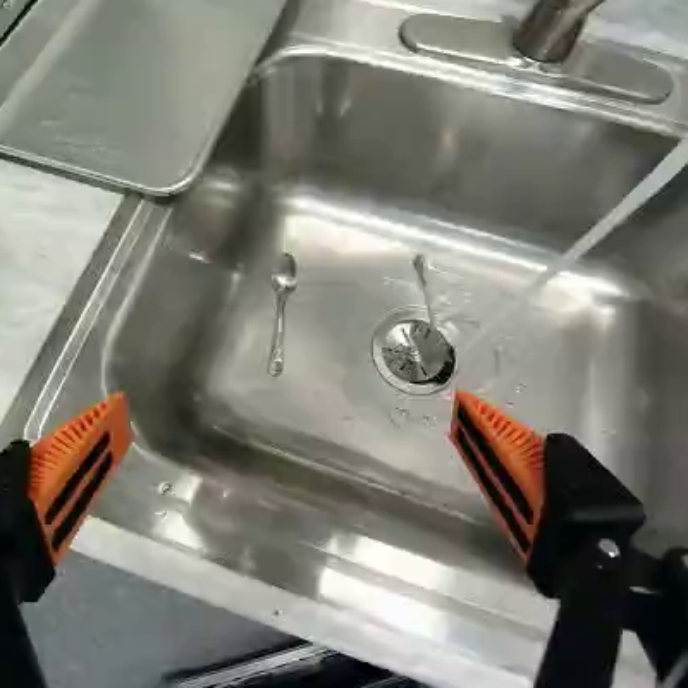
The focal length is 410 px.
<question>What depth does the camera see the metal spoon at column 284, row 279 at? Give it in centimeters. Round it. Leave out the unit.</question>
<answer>54</answer>
